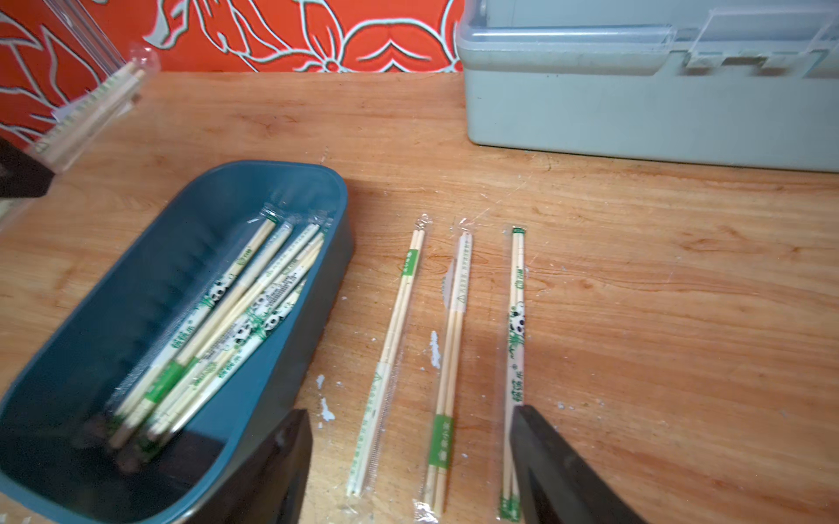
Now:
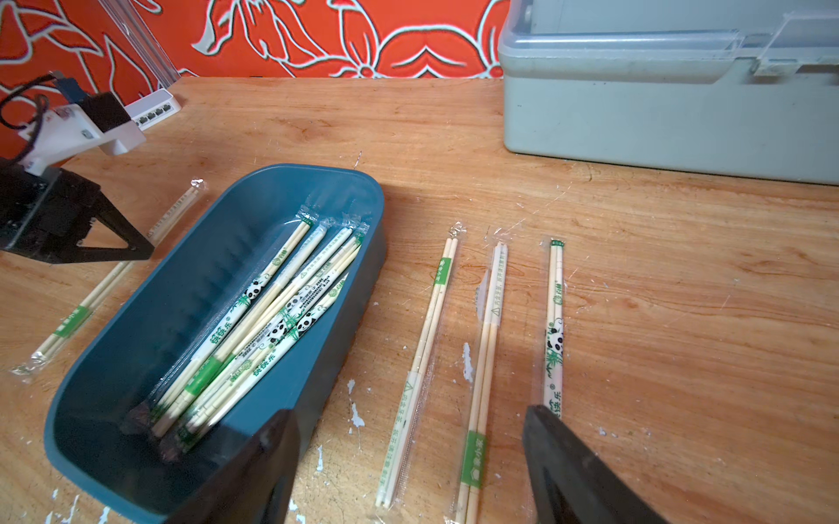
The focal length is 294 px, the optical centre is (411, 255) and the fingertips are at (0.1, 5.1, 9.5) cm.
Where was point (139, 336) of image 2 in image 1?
[91, 346]
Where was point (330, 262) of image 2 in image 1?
[297, 259]
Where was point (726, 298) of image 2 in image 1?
[670, 274]
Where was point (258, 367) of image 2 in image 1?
[223, 369]
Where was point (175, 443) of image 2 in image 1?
[135, 453]
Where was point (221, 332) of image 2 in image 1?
[183, 336]
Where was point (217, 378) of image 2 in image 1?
[180, 383]
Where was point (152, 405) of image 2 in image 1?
[109, 416]
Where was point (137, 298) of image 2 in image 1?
[86, 306]
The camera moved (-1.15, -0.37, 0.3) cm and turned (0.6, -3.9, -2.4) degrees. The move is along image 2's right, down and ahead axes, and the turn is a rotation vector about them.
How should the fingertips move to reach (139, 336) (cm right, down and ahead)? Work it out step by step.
Match in image 1: (91, 346)
Lens distortion: small
Without the rotation = (91, 346) rotated by (-0.6, 3.9, 2.4) degrees = (128, 331)
Disparity in x = 128 − 139 = -11 px
Pixels from centre = 128 − 411 = -283 px
Depth = (focal length × move right − pixels from centre × move ahead) / disparity = (294 × (-1.15) − (-283) × 0.3) / (-11) = (-338.1 − (-84.9)) / (-11) = -253.2 / (-11) = 23.0 cm
Right of the camera ≈ -21.3 cm
Down from the camera ≈ 6.0 cm
From the fingertips = (right, down, depth) − fingertips = (-21.3, 6.0, 23.0) − (0.1, 5.1, 9.5) = (-21.4, 0.9, 13.5) cm
If I closed now, would that point be between the fingertips? no
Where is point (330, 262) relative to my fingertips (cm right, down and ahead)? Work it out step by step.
Match in image 1: (297, 259)
Lens distortion: small
Without the rotation = (297, 259) rotated by (-0.6, 3.9, 2.4) degrees = (319, 258)
Disparity in x = 319 − 330 = -11 px
Pixels from centre = 319 − 411 = -92 px
Depth = (focal length × move right − pixels from centre × move ahead) / disparity = (294 × (-1.15) − (-92) × 0.3) / (-11) = (-338.1 − (-27.6)) / (-11) = -310.5 / (-11) = 28.2 cm
Right of the camera = (x − centre x) × depth / focal length = (330 − 411) × 28.2 / 294 = -7.8 cm
Down from the camera = (y − centre y) × depth / focal length = (262 − 255) × 28.2 / 294 = 0.7 cm
From the fingertips = (right, down, depth) − fingertips = (-7.8, 0.7, 28.2) − (0.1, 5.1, 9.5) = (-7.9, -4.4, 18.7) cm
If I closed now, would that point be between the fingertips? no
